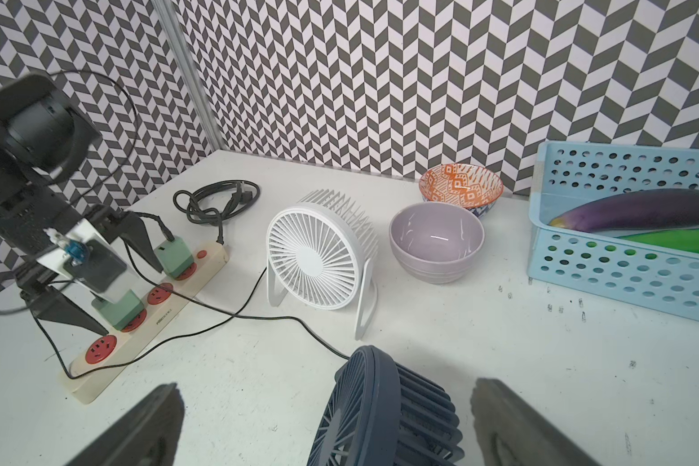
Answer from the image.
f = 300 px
Prompt: Measured only along the gripper's pointing direction, how far away from the fingertips is the navy desk fan @ (382, 419)?
Response: 1.6 inches

Prompt: Looking at the wrist feed, should the fingers be moved up or down to point at the navy desk fan @ (382, 419)?
Response: down

Prompt: Does reaching the navy desk fan @ (382, 419) mean moving the hand left or right?
Response: right

